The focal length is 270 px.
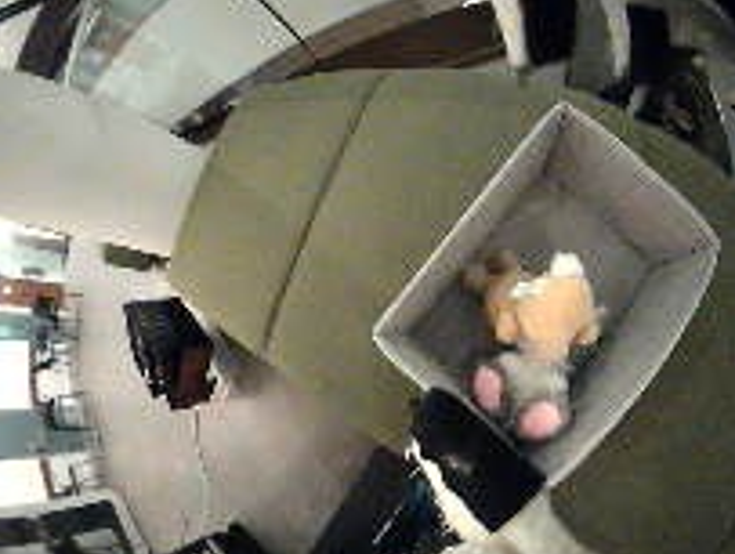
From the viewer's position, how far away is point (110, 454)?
1927 mm

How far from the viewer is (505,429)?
0.284 m

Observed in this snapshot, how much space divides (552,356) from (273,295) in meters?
0.511

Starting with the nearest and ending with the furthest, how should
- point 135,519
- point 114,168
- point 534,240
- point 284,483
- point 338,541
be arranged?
point 534,240, point 338,541, point 114,168, point 284,483, point 135,519

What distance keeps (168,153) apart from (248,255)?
0.791 m

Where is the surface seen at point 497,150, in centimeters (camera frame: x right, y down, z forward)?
(22.4, -22.4, 43.6)

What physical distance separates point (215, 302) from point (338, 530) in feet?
2.198

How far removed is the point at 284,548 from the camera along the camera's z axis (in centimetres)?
88.2

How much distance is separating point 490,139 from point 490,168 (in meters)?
0.062

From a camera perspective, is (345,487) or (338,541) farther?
(345,487)

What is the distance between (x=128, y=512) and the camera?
1.529 m

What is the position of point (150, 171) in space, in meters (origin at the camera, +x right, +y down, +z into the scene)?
(-0.858, -0.473, 0.888)

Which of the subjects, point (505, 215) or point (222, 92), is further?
point (222, 92)

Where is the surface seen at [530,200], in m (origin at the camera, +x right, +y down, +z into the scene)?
(0.241, -0.120, 0.376)

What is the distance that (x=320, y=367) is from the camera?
1.590ft

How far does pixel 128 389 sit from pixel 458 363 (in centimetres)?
282.2

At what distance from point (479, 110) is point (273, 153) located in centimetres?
49.0

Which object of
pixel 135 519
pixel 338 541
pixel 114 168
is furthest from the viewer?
pixel 135 519

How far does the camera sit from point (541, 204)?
14.51 inches

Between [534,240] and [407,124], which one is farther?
[407,124]

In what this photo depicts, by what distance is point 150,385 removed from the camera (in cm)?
88.5

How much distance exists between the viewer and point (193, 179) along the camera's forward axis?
1.073 m

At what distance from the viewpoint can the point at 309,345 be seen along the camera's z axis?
50.4cm
